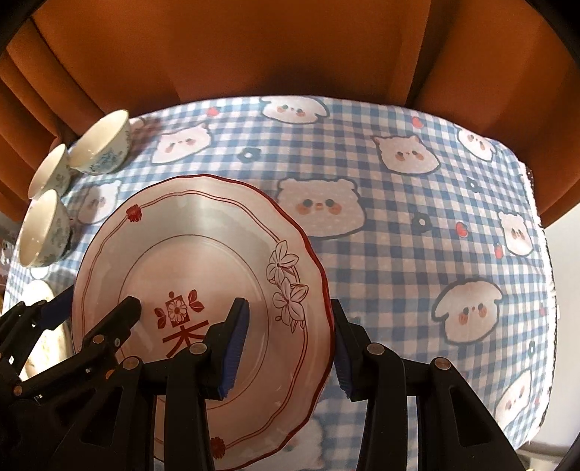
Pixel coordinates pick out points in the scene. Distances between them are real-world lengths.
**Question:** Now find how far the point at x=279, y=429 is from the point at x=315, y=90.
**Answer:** 16.0 in

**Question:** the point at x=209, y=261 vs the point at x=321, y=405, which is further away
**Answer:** the point at x=321, y=405

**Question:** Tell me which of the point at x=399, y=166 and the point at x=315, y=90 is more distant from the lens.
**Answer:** the point at x=315, y=90

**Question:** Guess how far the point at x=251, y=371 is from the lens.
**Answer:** 4.1 in

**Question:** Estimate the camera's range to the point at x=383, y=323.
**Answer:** 7.6 in

